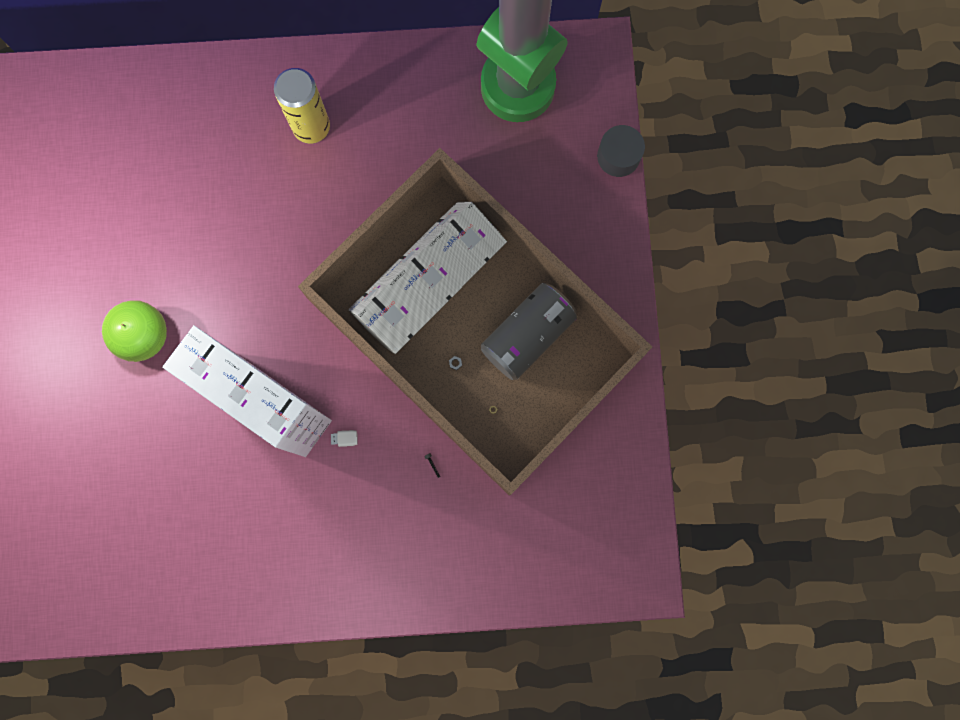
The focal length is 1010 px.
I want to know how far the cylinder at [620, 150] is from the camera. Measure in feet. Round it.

~4 feet

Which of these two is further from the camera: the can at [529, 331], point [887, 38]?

point [887, 38]

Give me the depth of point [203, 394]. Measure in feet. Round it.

~4 feet

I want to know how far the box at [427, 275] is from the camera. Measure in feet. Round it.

~4 feet

